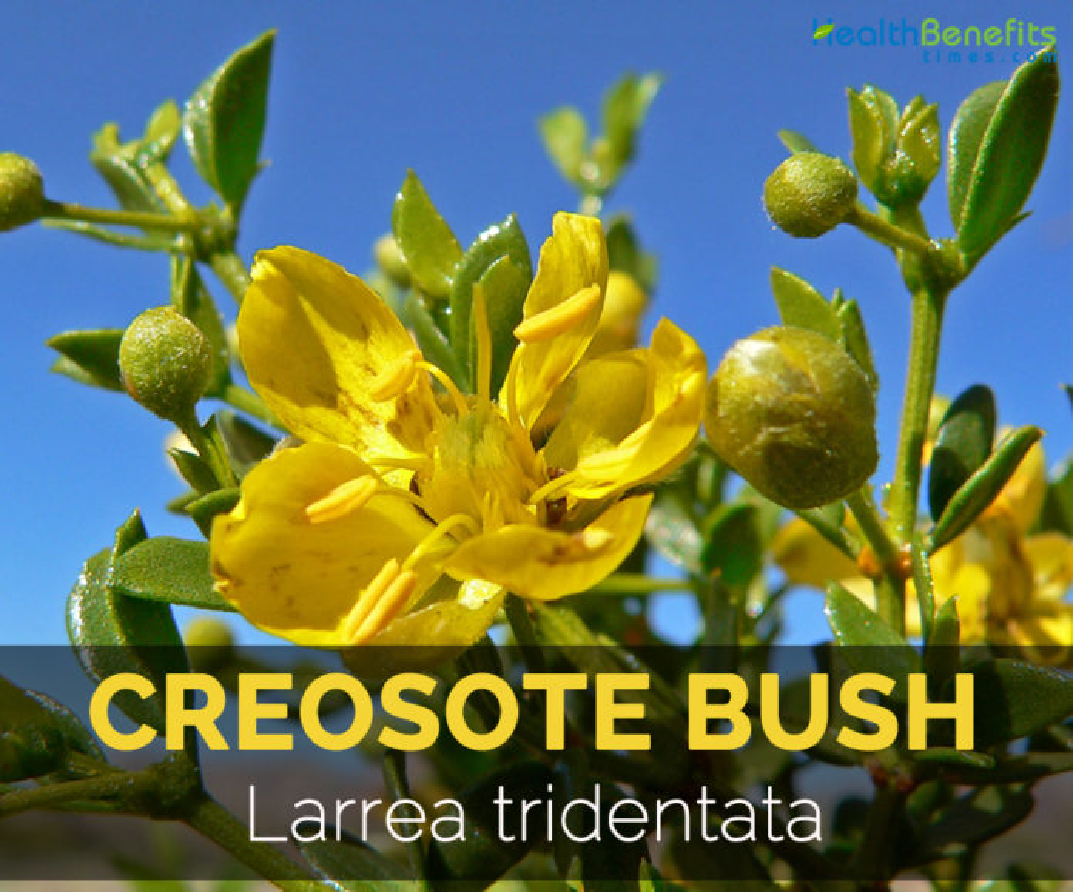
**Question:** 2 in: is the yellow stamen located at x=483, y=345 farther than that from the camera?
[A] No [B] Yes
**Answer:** [B] Yes

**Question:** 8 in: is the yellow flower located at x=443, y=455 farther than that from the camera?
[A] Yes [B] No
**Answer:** [B] No

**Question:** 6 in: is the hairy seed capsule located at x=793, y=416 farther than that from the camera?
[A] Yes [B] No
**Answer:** [B] No

